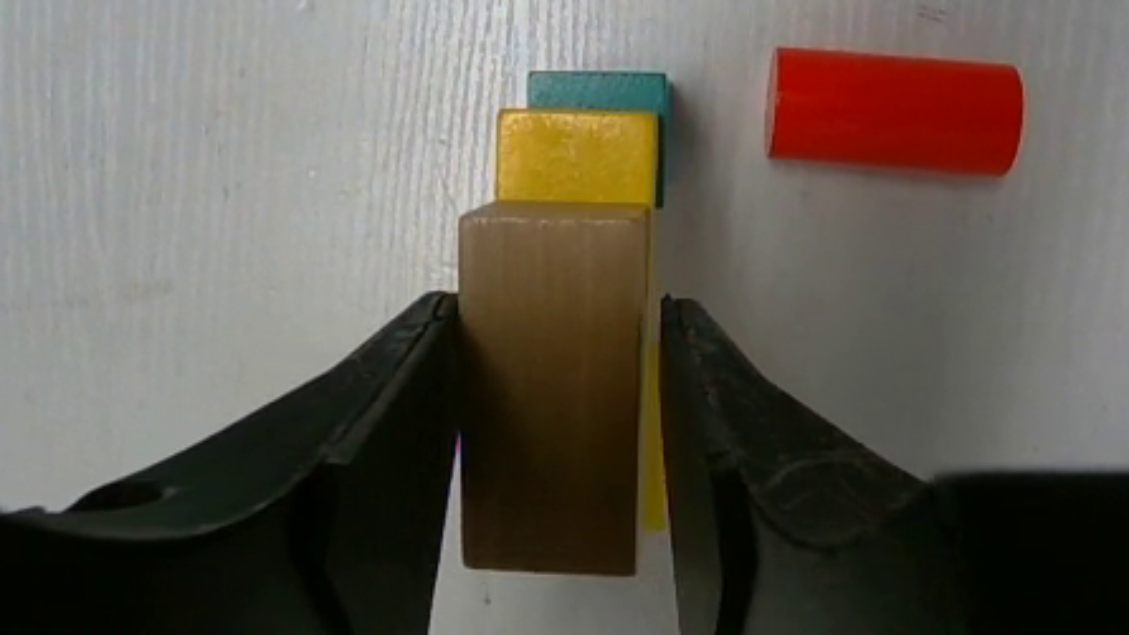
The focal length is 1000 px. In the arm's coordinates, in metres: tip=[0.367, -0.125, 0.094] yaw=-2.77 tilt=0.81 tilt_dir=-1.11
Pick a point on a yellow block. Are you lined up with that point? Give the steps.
Yellow block: at (558, 155)
Going straight down, the gripper lands at: (557, 320)
Error right in the image ≈ -0.001 m
Error up in the image ≈ 0.024 m
Image right, in the arm's axes = (cos(yaw), sin(yaw)) = (cos(-2.77), sin(-2.77)) = (-0.932, -0.363)
Image up, in the arm's axes = (-sin(yaw), cos(yaw)) = (0.363, -0.932)
Move = error right × image right + error up × image up = -0.001 × (-0.932, -0.363) + 0.024 × (0.363, -0.932) = (0.010, -0.022) m
Goal = tip + move = (0.367, -0.125) + (0.010, -0.022) = (0.377, -0.147) m
Length of the move = √(0.010² + (-0.022)²) = 0.024 m
Lined up (within 0.02 m)? 0.024 ≥ 0.02, so no
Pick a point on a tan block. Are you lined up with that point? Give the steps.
Tan block: at (553, 274)
Going straight down, the gripper lands at: (557, 320)
Error right in the image ≈ 0.001 m
Error up in the image ≈ 0.009 m
Image right, in the arm's axes = (cos(yaw), sin(yaw)) = (cos(-2.77), sin(-2.77)) = (-0.932, -0.363)
Image up, in the arm's axes = (-sin(yaw), cos(yaw)) = (0.363, -0.932)
Move = error right × image right + error up × image up = 0.001 × (-0.932, -0.363) + 0.009 × (0.363, -0.932) = (0.002, -0.009) m
Goal = tip + move = (0.367, -0.125) + (0.002, -0.009) = (0.369, -0.134) m
Length of the move = √(0.002² + (-0.009)²) = 0.009 m
Lined up (within 0.02 m)? 0.009 < 0.02, so yes
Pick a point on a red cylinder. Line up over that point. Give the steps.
Red cylinder: at (912, 112)
Going straight down, the gripper lands at: (557, 320)
Error right in the image ≈ 0.064 m
Error up in the image ≈ 0.032 m
Image right, in the arm's axes = (cos(yaw), sin(yaw)) = (cos(-2.77), sin(-2.77)) = (-0.932, -0.363)
Image up, in the arm's axes = (-sin(yaw), cos(yaw)) = (0.363, -0.932)
Move = error right × image right + error up × image up = 0.064 × (-0.932, -0.363) + 0.032 × (0.363, -0.932) = (-0.048, -0.053) m
Goal = tip + move = (0.367, -0.125) + (-0.048, -0.053) = (0.319, -0.178) m
Length of the move = √((-0.048)² + (-0.053)²) = 0.072 m
Lined up already (within 0.02 m)? 0.072 ≥ 0.02, so no
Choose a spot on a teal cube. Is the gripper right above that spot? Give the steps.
Teal cube: at (580, 84)
Going straight down, the gripper lands at: (557, 320)
Error right in the image ≈ -0.003 m
Error up in the image ≈ 0.038 m
Image right, in the arm's axes = (cos(yaw), sin(yaw)) = (cos(-2.77), sin(-2.77)) = (-0.932, -0.363)
Image up, in the arm's axes = (-sin(yaw), cos(yaw)) = (0.363, -0.932)
Move = error right × image right + error up × image up = -0.003 × (-0.932, -0.363) + 0.038 × (0.363, -0.932) = (0.017, -0.034) m
Goal = tip + move = (0.367, -0.125) + (0.017, -0.034) = (0.384, -0.159) m
Length of the move = √(0.017² + (-0.034)²) = 0.038 m
Lined up (within 0.02 m)? 0.038 ≥ 0.02, so no
